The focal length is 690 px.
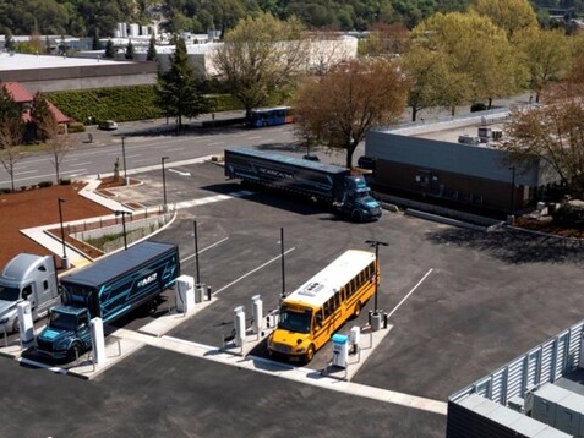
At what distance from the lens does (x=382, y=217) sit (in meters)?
50.0

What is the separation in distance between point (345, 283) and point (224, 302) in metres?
7.14

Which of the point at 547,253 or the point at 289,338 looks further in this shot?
the point at 547,253

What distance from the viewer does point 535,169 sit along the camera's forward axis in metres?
47.8

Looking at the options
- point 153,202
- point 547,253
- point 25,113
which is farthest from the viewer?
point 25,113

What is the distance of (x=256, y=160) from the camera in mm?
55273

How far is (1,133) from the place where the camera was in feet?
208

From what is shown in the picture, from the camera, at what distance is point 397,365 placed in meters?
28.7

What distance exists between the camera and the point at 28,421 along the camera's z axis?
83.5 ft

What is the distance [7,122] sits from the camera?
66.7 m

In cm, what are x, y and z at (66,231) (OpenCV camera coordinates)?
(-1463, 83, 4562)

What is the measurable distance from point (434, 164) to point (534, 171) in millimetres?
8333

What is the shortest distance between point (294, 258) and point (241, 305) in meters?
7.03

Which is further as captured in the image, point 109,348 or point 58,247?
point 58,247

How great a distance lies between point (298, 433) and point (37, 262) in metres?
16.8

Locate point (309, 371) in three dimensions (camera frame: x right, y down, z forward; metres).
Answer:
(0.71, 6.22, 28.43)

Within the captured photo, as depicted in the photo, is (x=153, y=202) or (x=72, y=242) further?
(x=153, y=202)

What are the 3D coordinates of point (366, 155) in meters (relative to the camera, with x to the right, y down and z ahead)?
(6.43, -5.43, 59.48)

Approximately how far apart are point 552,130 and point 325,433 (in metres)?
29.1

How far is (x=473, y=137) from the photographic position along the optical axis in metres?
55.1

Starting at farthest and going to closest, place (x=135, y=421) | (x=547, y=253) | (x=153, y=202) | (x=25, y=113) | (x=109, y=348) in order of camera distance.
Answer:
(x=25, y=113) > (x=153, y=202) > (x=547, y=253) > (x=109, y=348) > (x=135, y=421)

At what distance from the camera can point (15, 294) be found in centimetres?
3288

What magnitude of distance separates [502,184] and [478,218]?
11.7 ft
